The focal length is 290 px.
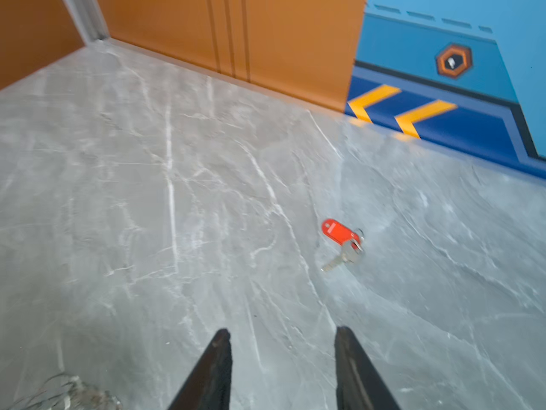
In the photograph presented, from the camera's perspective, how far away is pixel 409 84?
420 millimetres

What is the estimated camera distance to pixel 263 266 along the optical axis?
1.076 ft

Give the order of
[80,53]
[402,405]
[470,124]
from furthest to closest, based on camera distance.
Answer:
[80,53]
[470,124]
[402,405]

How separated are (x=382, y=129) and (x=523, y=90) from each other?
18.5cm

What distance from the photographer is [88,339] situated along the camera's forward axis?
290 mm

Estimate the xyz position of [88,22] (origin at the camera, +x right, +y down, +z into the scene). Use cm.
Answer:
(-42.3, -39.3, 64.4)

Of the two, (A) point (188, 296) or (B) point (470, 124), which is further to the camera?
(B) point (470, 124)

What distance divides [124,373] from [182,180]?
0.211m

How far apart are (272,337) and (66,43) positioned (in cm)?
73.6

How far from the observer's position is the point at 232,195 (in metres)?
0.384

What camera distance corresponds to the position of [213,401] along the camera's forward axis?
74 millimetres

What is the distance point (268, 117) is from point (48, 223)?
1.074 feet

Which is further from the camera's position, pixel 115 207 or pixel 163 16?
pixel 163 16

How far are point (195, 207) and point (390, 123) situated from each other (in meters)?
0.346

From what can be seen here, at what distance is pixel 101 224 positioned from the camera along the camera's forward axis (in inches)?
14.21

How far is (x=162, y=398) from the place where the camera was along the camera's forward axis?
26.4 cm

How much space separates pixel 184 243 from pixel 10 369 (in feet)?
0.571

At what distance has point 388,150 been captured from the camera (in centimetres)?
42.9

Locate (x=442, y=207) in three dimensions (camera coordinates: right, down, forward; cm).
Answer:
(22.1, 0.2, 36.9)

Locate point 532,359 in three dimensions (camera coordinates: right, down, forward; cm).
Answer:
(24.2, 13.3, 27.4)

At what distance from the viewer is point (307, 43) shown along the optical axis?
454 mm

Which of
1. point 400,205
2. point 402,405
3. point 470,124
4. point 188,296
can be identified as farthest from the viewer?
point 470,124

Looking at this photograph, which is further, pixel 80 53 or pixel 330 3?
pixel 80 53
